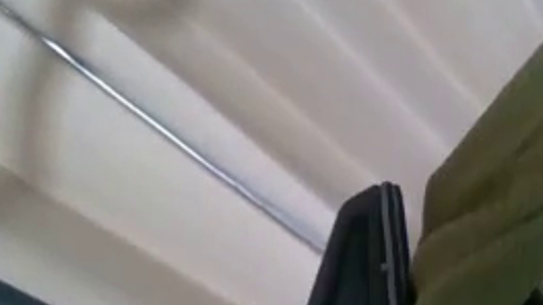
[request] Tell me which of the spot at (38,221) and the spot at (352,184) sits nearer to the lens.
[reply] The spot at (38,221).
[request] Report the point-to-point distance between the spot at (38,221) and the spot at (219,297).
[reply] 0.243 metres.
[request] how far apart the spot at (100,62) and the spot at (352,184)
[reply] 0.353 metres.
[request] how far away is the spot at (422,60) from the camera in this shot
[reply] 0.828 metres.
[request] I want to know how far the spot at (424,93) is from the spot at (422,60).
[reply] 0.042 metres.
[request] The spot at (9,238) and the spot at (424,93): which is further from the camera?
[reply] The spot at (424,93).
[request] I want to know how far the spot at (100,62) is from the camera.
[reply] 0.645 metres.
